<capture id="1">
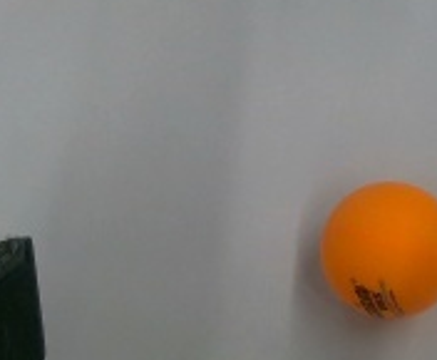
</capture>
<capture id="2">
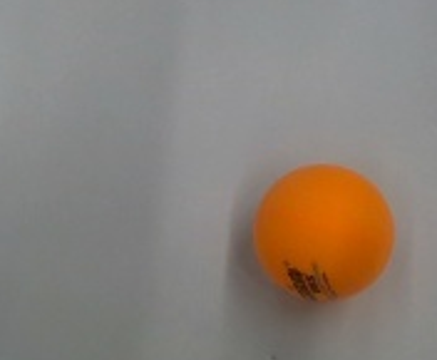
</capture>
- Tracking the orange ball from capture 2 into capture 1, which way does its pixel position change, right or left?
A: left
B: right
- B
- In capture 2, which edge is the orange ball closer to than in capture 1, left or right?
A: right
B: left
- B
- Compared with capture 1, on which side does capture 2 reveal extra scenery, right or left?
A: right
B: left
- A
